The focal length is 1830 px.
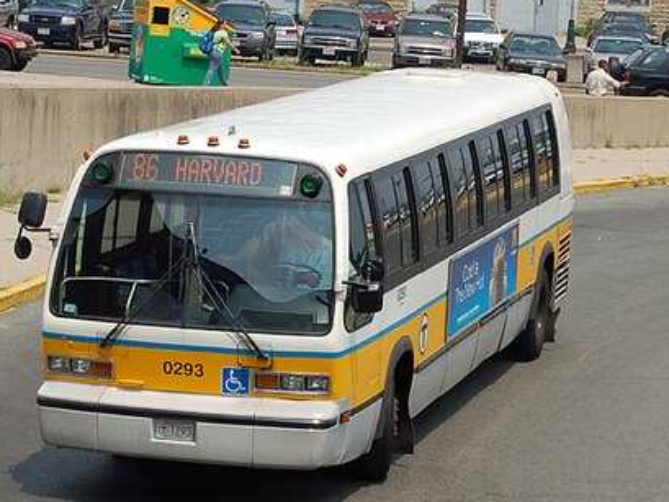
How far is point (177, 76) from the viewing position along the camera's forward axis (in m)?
33.4

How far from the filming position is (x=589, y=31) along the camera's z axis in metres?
75.7

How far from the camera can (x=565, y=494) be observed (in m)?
10.6

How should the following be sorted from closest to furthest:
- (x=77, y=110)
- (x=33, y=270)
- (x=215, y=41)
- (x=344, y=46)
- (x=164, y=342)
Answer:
(x=164, y=342) < (x=33, y=270) < (x=77, y=110) < (x=215, y=41) < (x=344, y=46)

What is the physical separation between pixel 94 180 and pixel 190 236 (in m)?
0.68

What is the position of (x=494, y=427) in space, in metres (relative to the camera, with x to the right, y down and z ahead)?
(1.09, 1.20, 12.40)

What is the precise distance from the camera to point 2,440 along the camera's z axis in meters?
11.4

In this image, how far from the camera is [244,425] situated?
31.7 feet

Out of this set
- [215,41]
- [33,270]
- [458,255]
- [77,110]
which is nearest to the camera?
[458,255]

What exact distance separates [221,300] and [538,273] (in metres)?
5.41

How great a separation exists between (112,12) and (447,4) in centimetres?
2338

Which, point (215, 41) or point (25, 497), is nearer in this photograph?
point (25, 497)

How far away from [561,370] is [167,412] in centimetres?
557

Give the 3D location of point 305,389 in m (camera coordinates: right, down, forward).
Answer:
(-0.16, 0.74, 9.76)

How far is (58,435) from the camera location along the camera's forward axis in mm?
9958

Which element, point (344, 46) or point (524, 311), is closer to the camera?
point (524, 311)

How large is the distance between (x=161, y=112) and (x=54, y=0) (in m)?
29.5

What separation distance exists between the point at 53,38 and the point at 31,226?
4111 cm

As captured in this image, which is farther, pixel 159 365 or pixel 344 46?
pixel 344 46

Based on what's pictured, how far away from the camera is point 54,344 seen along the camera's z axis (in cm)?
1003

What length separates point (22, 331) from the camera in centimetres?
1503

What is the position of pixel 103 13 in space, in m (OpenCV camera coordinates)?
(-6.80, -7.00, 54.44)

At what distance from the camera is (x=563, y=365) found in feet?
48.4
